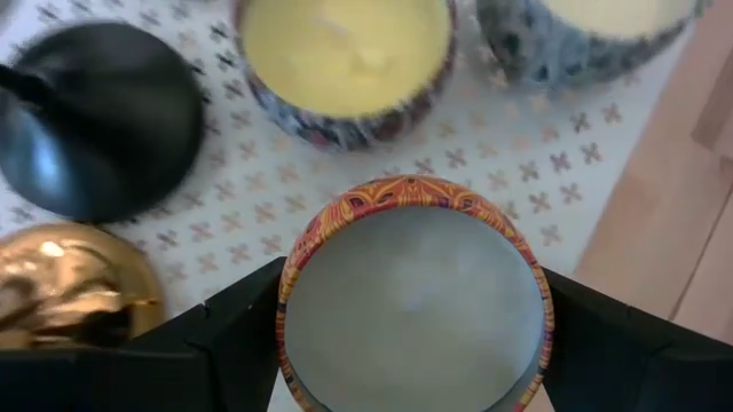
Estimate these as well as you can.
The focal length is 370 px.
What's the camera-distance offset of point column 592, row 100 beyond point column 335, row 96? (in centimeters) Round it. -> 3 cm
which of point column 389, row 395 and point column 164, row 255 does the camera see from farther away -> point column 164, row 255
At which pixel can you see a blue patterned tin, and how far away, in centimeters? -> column 343, row 63, 10 cm
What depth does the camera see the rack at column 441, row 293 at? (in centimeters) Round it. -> No rack in view, so I can't say.
